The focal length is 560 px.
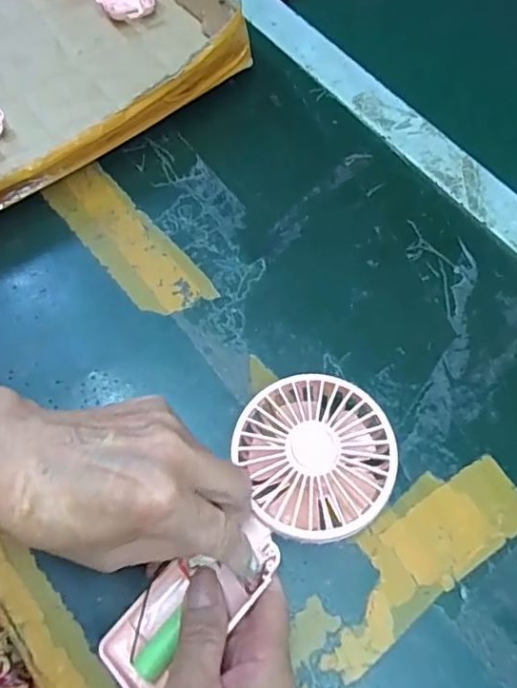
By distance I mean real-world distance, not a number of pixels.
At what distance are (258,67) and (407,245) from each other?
20.3cm

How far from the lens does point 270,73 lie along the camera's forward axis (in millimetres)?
458

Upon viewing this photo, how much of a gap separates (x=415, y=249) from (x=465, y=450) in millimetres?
145

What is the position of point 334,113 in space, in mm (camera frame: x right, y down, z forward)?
(64, -193, 451)

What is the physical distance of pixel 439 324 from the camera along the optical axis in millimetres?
391

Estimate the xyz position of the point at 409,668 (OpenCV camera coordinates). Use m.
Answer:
(0.080, 0.170, 0.319)

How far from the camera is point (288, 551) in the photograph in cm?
33.2

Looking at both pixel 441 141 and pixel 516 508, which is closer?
pixel 516 508

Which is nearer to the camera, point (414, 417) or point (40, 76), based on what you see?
point (414, 417)

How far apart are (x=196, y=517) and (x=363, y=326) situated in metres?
0.190

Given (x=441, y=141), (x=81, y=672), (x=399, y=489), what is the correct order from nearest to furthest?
(x=81, y=672)
(x=399, y=489)
(x=441, y=141)

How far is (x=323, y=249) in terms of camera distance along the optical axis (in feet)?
1.334

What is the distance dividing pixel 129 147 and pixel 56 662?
0.339 metres

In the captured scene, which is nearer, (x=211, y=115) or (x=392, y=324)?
(x=392, y=324)

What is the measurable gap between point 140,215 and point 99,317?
0.084 metres

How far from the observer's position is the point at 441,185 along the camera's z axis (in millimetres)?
428

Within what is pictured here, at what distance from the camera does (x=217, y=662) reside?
0.868ft

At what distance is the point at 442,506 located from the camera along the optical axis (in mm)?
348

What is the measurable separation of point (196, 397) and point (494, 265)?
0.772 feet

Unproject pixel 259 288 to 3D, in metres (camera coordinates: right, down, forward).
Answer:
(0.001, -0.040, 0.391)

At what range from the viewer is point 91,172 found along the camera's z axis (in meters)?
0.414

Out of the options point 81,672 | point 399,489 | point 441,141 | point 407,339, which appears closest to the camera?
point 81,672

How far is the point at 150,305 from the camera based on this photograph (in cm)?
38.2
